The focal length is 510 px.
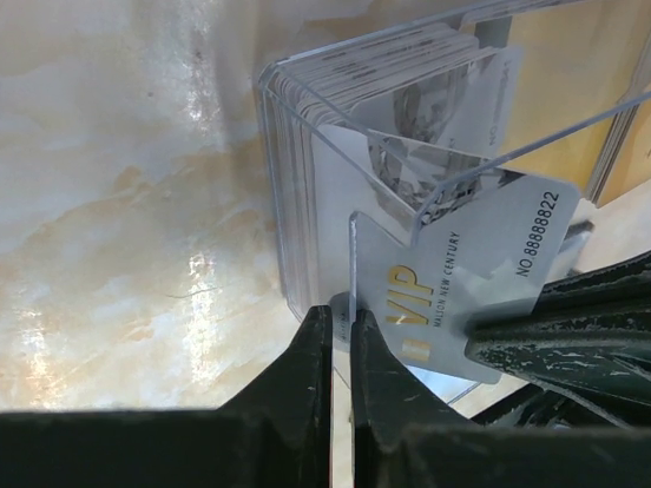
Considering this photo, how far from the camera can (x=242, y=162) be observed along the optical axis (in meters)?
0.139

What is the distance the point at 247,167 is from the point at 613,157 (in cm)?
14.5

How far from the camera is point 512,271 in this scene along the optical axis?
119mm

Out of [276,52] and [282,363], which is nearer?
[282,363]

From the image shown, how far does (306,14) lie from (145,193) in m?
0.059

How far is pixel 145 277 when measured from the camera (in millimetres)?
143

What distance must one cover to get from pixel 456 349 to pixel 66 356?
0.109 m

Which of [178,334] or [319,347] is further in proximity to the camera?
[178,334]

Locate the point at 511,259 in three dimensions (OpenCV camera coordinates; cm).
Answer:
(4.3, 0.4, 11.7)

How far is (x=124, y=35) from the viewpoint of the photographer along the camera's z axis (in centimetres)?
10.5

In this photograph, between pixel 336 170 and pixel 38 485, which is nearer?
pixel 38 485

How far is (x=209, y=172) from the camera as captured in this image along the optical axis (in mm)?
135

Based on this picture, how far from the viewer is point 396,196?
0.117 meters

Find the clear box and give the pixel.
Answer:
[271,138]

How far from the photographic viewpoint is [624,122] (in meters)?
0.186

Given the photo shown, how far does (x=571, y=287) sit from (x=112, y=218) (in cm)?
11.3

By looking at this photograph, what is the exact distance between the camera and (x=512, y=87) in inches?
5.27

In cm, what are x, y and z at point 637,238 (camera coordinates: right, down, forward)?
(23.8, -0.4, 37.9)
